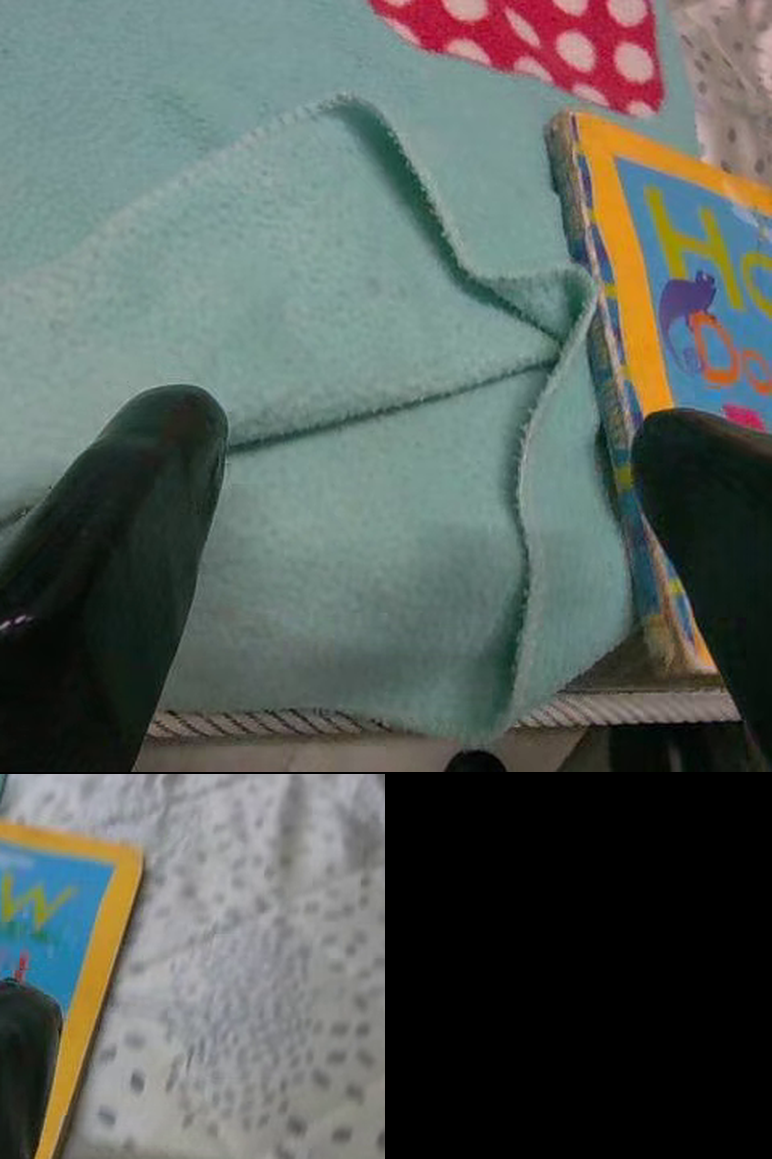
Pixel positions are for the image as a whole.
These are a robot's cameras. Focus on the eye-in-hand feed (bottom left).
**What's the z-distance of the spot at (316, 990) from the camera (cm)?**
I'd say 27.5 cm.

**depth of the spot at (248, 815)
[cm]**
The spot at (248, 815) sits about 36.0 cm away.

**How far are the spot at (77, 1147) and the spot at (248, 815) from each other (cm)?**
About 22.1 cm apart.

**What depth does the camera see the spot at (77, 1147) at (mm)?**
Around 212 mm.

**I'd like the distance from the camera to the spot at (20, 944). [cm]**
Maybe 26.4 cm.

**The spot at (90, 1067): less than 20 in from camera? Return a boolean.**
True

